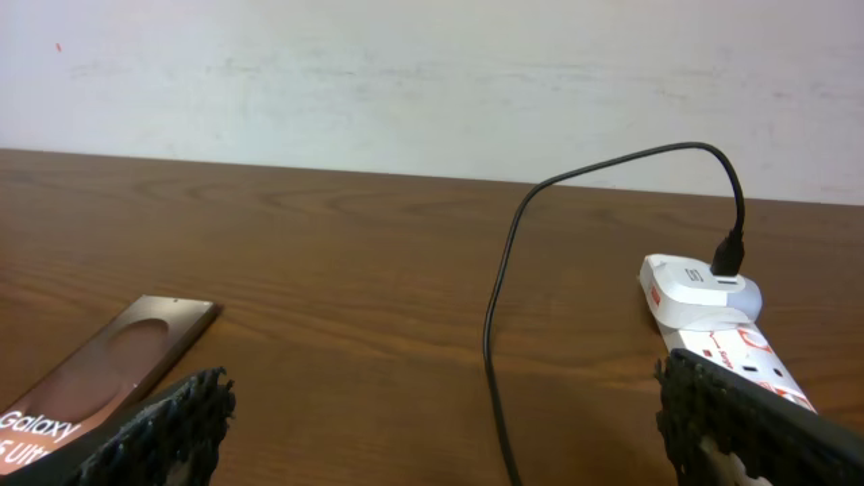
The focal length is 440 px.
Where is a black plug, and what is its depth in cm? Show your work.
Pixel: (726, 261)
Edges: (722, 275), (737, 231)
Size in the image = √((737 − 722)² + (275 − 231)²) = 46 px
Physical size ≈ 3.3 cm
Depth = focal length × physical size ÷ size in the image = 440 × 3.3 ÷ 46 = 31.6 cm
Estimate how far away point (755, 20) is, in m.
0.475
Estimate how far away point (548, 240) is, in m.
0.475
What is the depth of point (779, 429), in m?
0.062
